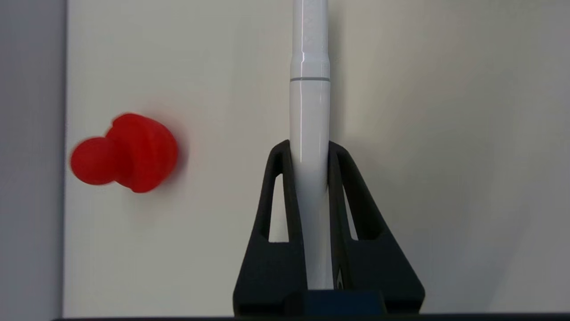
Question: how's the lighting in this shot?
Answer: a bit dim and soft

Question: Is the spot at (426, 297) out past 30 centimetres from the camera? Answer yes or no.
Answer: No.

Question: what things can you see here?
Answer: a white pen-like stick, a small red knobbly object, black gripper fingers and a pale surface.

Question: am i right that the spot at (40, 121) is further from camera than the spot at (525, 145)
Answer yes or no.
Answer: Yes.

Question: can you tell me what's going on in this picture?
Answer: a black gripper is around a white pen-like stick above a pale surface, with a small rounded red object off to the left.

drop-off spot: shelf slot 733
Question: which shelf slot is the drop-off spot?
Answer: slot 733

